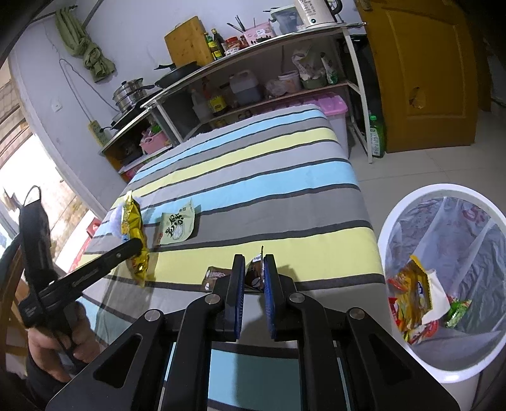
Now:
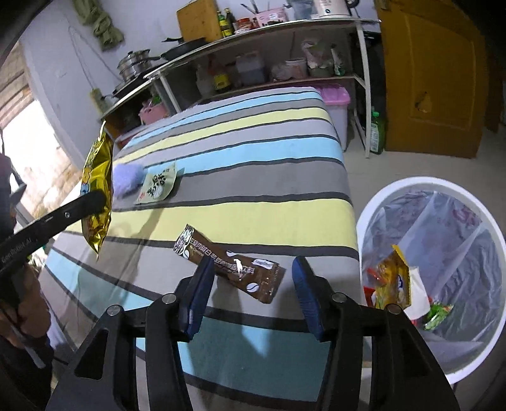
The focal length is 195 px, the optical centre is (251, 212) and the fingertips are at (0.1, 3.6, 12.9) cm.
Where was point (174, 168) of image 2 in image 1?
[191, 207]
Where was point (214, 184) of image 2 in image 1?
[236, 222]
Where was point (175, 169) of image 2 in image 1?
[192, 208]
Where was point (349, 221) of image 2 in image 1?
[374, 249]
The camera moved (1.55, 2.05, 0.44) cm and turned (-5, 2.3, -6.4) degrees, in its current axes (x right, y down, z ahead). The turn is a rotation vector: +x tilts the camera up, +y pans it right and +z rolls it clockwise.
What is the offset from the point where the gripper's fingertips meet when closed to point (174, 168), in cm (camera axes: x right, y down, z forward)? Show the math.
Same point in image 1: (191, 207)
Lens distortion: too large to triangulate
Depth ~ 24.2 cm
Right of the camera ~ -10.3 cm
Down from the camera ~ -5.9 cm
From the fingertips = (right, down, depth) - fingertips = (-10.3, -5.9, 24.2) - (0.1, 3.6, 12.9) = (-10.4, -9.5, 11.3) cm
Between the fingers? no
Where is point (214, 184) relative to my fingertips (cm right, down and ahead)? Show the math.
Same point in image 1: (236, 222)
Lens distortion: small
With the camera's turn undone = (236, 222) rotated by (5, -2.3, 6.4) degrees = (228, 203)
Parallax in y = 203 - 184 = 19 px
Pixels from centre = 203 - 212 = -9 px
Depth = (focal length * move down - pixels from centre * move ahead) / parallax = (195 * 2.05 - (-9) * 0.44) / 19 = (399.75 - (-3.96)) / 19 = 403.71 / 19 = 21.2 cm
Right of the camera ~ -4.2 cm
Down from the camera ~ -3.1 cm
From the fingertips = (right, down, depth) - fingertips = (-4.2, -3.1, 21.2) - (0.1, 3.6, 12.9) = (-4.3, -6.7, 8.3) cm
Between the fingers? no
